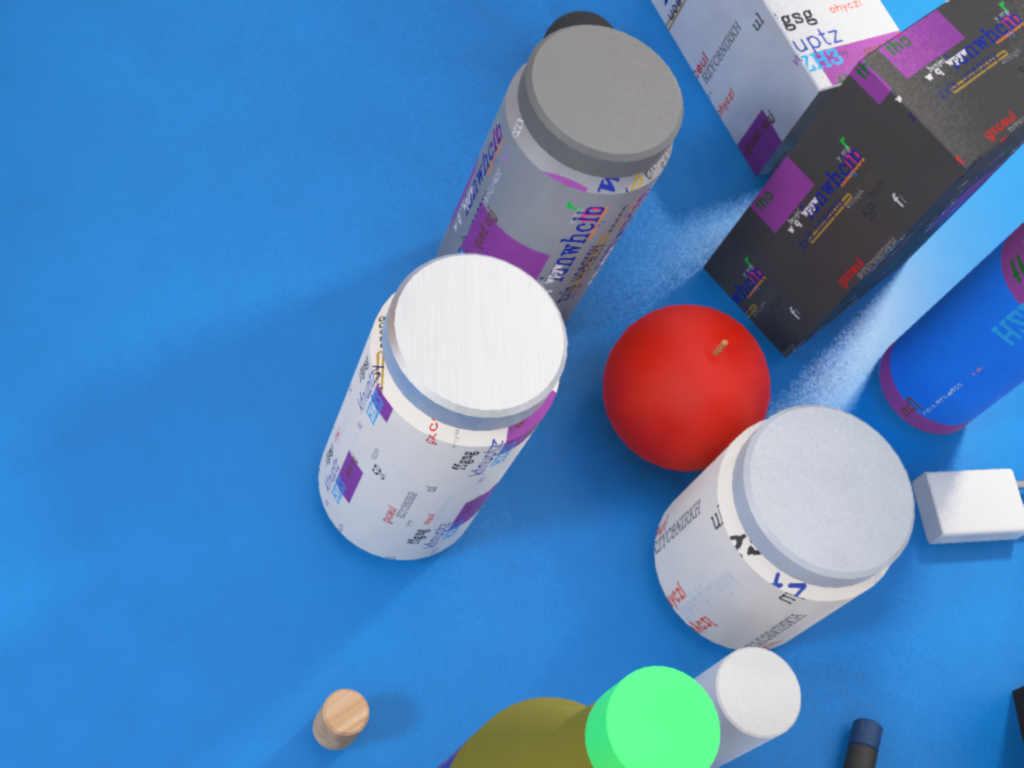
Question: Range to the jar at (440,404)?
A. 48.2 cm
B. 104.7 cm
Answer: A.

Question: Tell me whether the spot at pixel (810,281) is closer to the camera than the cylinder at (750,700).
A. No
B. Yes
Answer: A.

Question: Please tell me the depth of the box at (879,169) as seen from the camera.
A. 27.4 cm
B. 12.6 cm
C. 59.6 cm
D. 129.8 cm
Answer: C.

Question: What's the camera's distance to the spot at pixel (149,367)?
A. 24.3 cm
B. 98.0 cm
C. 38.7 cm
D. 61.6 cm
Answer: D.

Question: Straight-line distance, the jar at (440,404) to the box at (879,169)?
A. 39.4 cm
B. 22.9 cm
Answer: B.

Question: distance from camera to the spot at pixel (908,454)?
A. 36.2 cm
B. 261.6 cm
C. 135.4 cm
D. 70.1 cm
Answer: D.

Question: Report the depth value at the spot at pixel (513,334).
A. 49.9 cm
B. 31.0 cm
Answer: A.

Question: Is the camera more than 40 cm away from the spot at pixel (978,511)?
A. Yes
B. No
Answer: A.

